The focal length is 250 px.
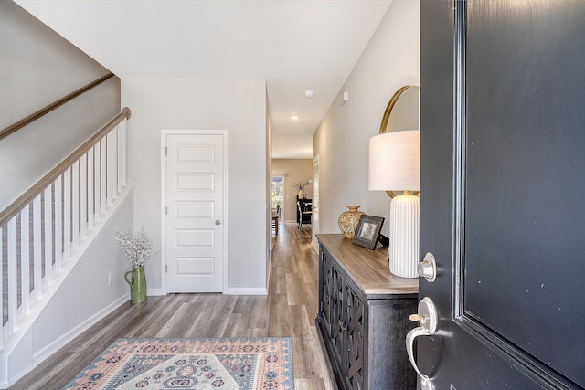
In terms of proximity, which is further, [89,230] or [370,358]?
[89,230]

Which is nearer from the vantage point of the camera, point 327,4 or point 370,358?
point 370,358

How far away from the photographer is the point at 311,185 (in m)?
10.8

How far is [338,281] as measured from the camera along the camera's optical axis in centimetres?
160

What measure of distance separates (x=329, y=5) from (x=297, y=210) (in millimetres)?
8465

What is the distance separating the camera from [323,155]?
493 centimetres

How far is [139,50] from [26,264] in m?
2.10

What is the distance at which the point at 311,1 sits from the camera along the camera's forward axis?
6.17 feet

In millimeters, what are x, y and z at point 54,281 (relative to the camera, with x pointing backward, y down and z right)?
(-2062, 705, -1932)

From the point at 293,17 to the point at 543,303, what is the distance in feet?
7.67

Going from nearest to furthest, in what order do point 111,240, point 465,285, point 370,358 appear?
point 465,285
point 370,358
point 111,240

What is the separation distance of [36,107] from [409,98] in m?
3.51

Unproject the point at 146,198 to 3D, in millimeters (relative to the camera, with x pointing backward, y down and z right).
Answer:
(-3148, 45, -1806)

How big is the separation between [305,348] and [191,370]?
33.4 inches

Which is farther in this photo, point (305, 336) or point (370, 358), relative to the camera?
point (305, 336)

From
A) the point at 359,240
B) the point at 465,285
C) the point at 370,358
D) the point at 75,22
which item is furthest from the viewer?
the point at 75,22

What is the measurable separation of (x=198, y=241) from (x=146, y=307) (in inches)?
34.4

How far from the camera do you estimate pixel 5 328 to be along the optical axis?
171cm

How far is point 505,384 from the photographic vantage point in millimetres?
410

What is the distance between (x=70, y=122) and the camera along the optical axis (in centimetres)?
296

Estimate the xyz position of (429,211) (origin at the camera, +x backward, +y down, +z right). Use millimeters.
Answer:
(-636, 41, 342)

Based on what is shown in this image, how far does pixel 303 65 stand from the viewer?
110 inches

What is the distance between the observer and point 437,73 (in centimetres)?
59
